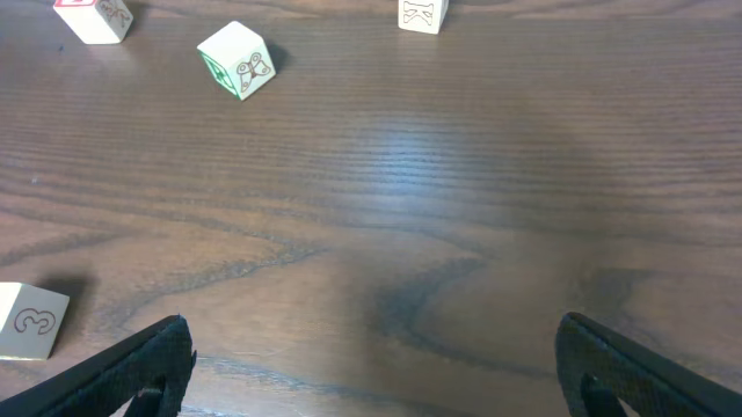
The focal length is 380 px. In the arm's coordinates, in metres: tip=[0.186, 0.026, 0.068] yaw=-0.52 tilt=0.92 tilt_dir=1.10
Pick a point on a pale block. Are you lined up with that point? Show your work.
Pale block: at (99, 19)
Spot straight below the gripper: (381, 371)
Offset right in the image ~ -0.190 m
Offset up in the image ~ 0.221 m
Image right, in the arm's axes = (cos(yaw), sin(yaw)) = (cos(-0.52), sin(-0.52)) = (0.868, -0.497)
Image up, in the arm's axes = (-sin(yaw), cos(yaw)) = (0.497, 0.868)
Move = offset right * image right + offset up * image up = -0.190 * (0.868, -0.497) + 0.221 * (0.497, 0.868) = (-0.055, 0.286) m
Target = tip + move = (0.186, 0.026) + (-0.055, 0.286) = (0.131, 0.312) m
Distance to move = sqrt((-0.055)**2 + 0.286**2) = 0.291 m
Lined up (within 0.02 m)? 0.291 >= 0.02, so no
